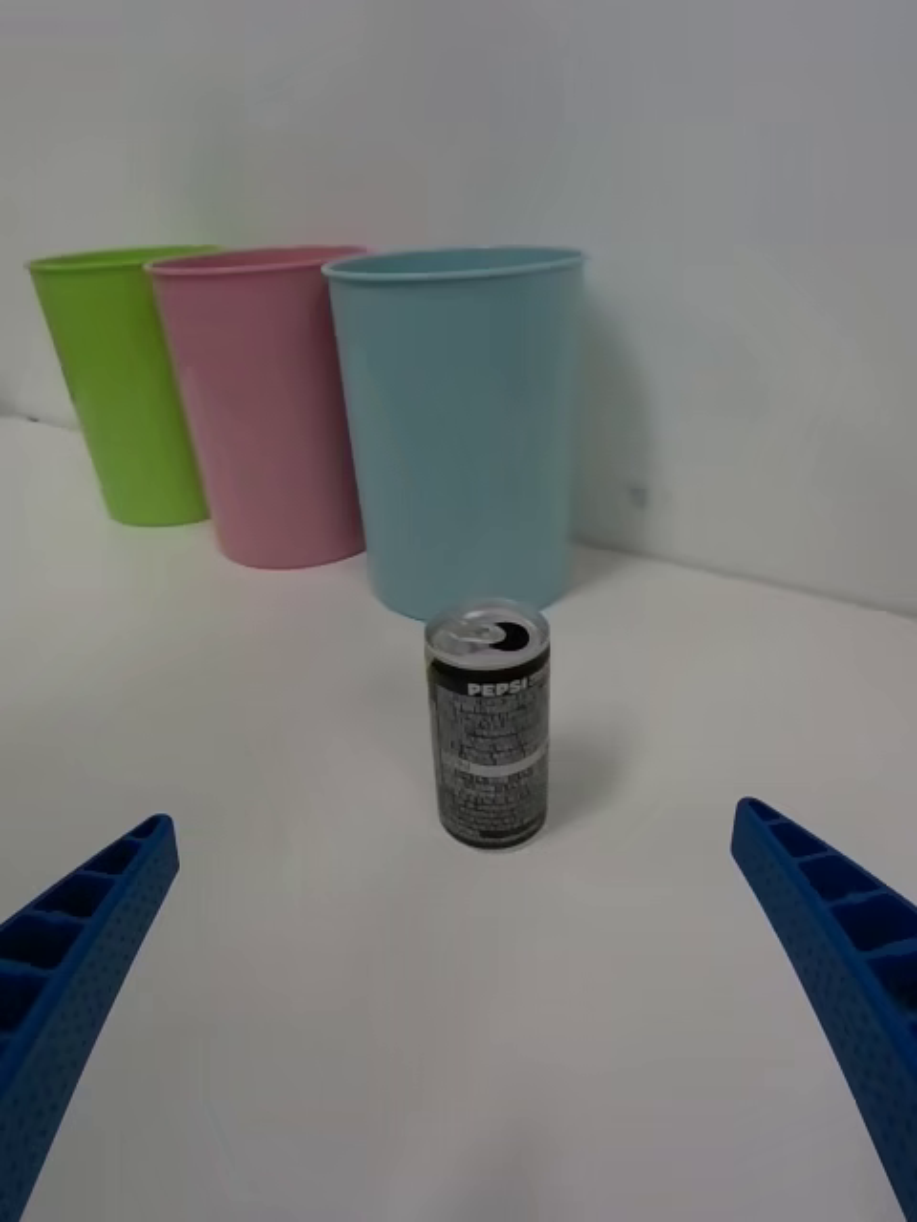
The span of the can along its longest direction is 11.1cm.
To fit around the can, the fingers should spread 4.8cm.
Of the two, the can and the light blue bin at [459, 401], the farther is the light blue bin.
